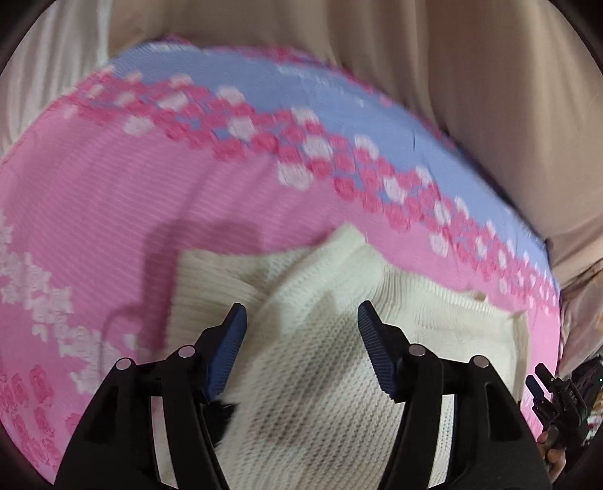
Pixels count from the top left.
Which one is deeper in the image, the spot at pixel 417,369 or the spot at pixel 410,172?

spot at pixel 410,172

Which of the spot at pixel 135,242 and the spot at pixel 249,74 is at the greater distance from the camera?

spot at pixel 249,74

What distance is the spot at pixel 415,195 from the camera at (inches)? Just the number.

10.9

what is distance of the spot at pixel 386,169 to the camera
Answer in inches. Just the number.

10.9

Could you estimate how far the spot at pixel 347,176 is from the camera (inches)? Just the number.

9.6

